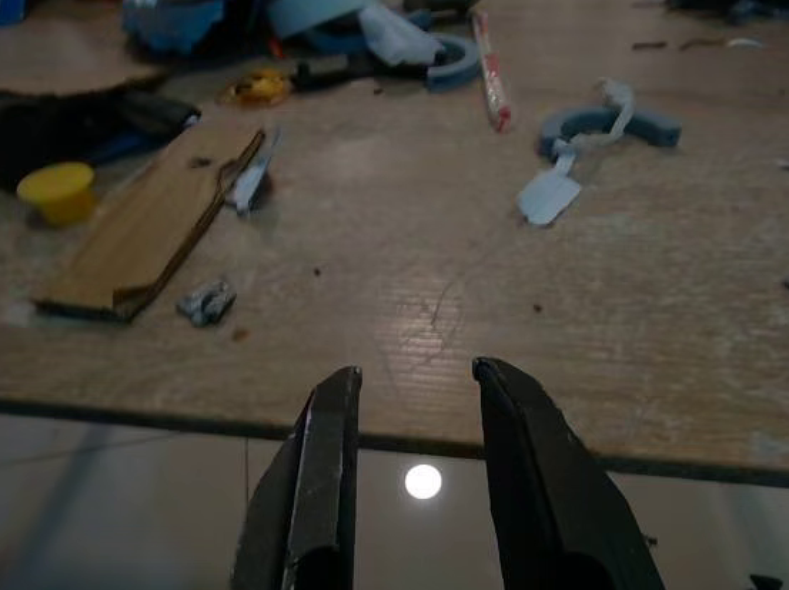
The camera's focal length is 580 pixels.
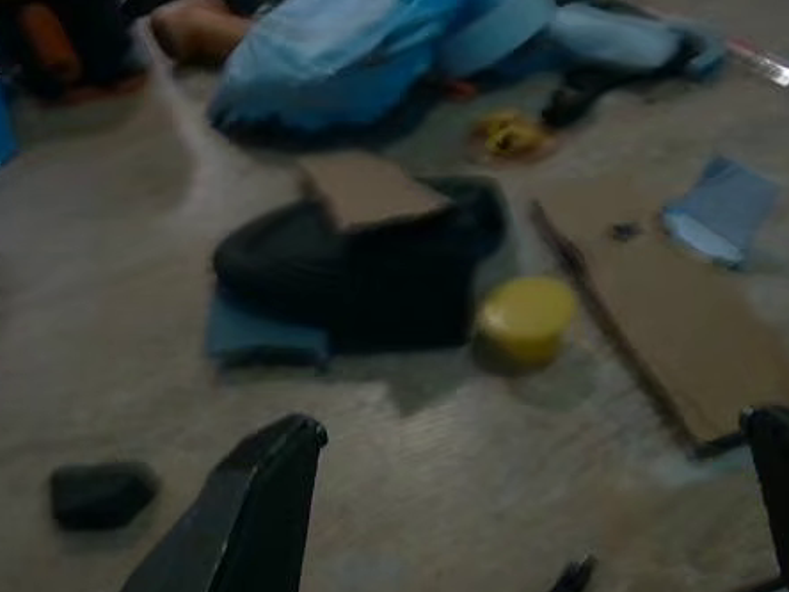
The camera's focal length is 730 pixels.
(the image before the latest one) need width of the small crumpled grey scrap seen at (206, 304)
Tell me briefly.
Width-wise, the small crumpled grey scrap seen at (206, 304) comes in at 1.9 cm.

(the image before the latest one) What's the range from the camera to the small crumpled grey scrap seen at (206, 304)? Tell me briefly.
Measured from the camera, the small crumpled grey scrap seen at (206, 304) is 20.0 cm away.

